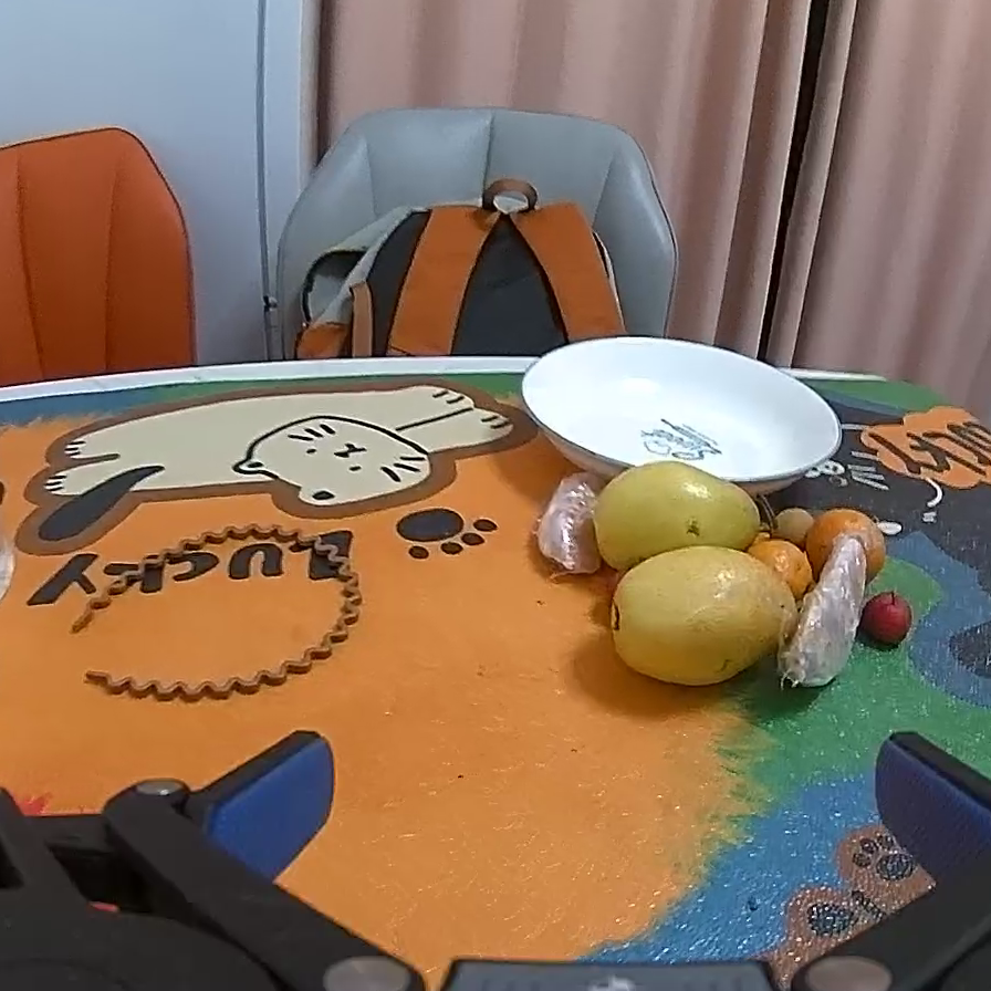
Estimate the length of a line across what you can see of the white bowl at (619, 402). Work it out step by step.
Real size ≈ 20.7 cm
Edge pixels: (522, 394), (840, 430)
Size in pixels = sqrt((840 - 522)^2 + (430 - 394)^2) = 320 px
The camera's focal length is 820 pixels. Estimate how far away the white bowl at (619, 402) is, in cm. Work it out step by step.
Depth = focal length * real size / size in pixels = 820 * 20.7 / 320 = 53.0 cm
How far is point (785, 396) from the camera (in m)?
0.57
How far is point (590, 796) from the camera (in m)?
0.31
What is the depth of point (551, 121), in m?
0.95
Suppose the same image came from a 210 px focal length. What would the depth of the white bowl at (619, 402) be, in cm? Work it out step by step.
Depth = focal length * real size / size in pixels = 210 * 20.7 / 320 = 13.6 cm
